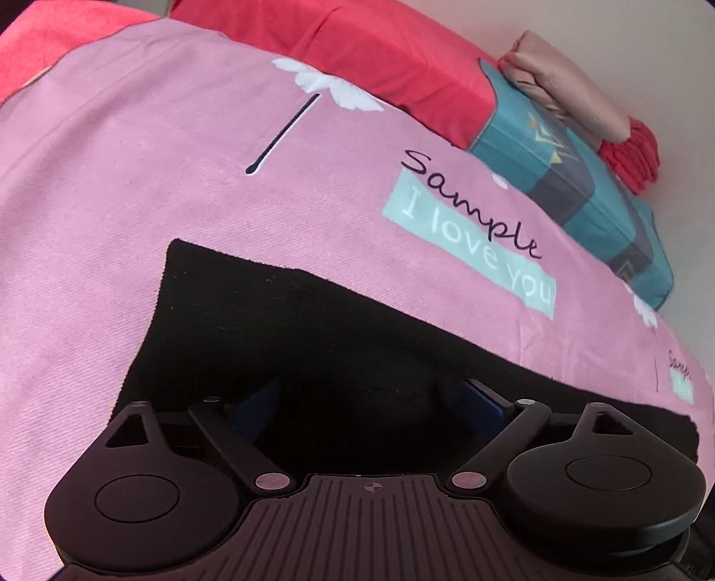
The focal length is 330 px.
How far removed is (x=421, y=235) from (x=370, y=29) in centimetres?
55.6

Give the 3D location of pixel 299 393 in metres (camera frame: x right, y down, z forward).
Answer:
(-0.029, 0.040, 0.131)

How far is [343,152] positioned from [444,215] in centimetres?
9.0

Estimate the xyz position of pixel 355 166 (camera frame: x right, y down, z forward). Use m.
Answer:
(-0.010, -0.090, 0.216)

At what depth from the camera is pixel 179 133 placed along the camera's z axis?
0.16 metres

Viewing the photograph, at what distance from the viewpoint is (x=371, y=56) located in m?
0.53

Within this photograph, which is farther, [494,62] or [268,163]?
[494,62]

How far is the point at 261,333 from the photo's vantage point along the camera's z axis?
139mm

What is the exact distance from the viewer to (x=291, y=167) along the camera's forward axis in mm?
192

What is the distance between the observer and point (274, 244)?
0.562 ft

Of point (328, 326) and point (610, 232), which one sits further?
point (610, 232)

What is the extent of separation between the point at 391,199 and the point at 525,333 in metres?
0.15

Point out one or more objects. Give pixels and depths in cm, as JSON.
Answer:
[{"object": "pants", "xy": [313, 339], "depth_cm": 14.8}]

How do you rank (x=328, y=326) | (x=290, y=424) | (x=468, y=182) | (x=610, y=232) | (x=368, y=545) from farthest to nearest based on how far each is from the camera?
(x=610, y=232) → (x=468, y=182) → (x=328, y=326) → (x=290, y=424) → (x=368, y=545)

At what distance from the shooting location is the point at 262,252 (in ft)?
0.55

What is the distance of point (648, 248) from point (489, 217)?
974 millimetres

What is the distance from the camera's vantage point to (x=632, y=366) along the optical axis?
1.066 ft

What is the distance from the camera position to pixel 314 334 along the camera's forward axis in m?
0.15
